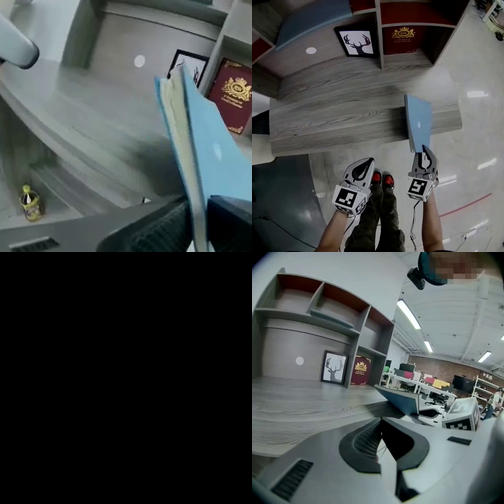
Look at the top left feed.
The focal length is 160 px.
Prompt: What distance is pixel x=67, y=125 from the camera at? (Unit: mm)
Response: about 253 mm

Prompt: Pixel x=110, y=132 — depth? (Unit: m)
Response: about 0.261 m

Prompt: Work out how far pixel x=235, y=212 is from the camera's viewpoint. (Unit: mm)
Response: about 66 mm

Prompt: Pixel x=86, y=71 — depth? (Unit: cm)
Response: about 72.3 cm

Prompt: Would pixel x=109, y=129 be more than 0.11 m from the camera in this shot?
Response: yes

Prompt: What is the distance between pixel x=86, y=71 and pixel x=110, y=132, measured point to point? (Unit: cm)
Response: about 54.6 cm

